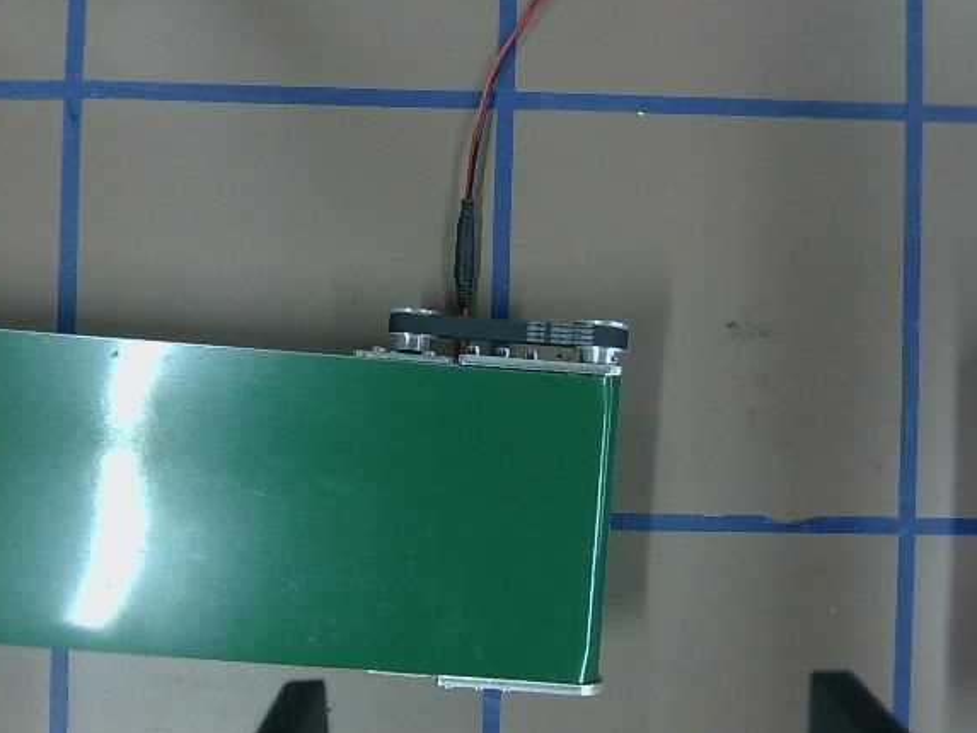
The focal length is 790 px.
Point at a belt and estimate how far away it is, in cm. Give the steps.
Pixel: (278, 510)
Endpoints: (270, 660), (287, 352)
Apparent size = sqrt((287 - 270)^2 + (660 - 352)^2) = 308 px
Real size: about 15.0 cm
Depth = focal length * real size / apparent size = 790 * 15.0 / 308 = 38.5 cm
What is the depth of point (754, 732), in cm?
45.9
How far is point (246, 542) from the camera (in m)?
0.384
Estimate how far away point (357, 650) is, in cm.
38.4
